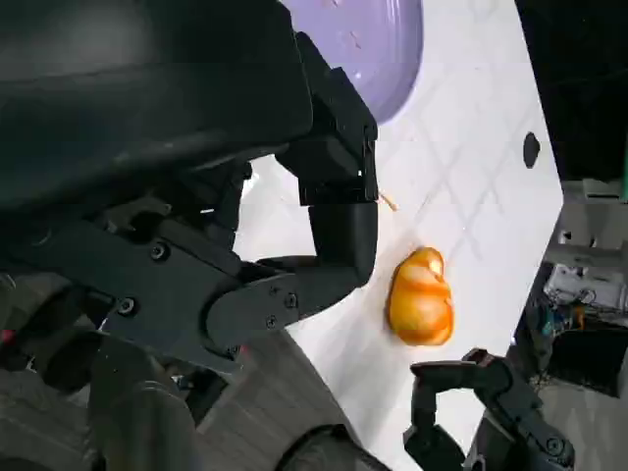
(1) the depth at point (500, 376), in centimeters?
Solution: 27.8 cm.
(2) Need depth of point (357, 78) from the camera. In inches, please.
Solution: 12.6 in.
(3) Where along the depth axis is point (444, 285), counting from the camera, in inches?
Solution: 15.3 in.
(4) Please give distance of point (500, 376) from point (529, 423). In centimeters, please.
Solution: 3.5 cm.
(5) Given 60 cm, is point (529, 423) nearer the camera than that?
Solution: Yes.
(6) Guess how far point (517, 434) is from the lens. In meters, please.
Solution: 0.267 m.
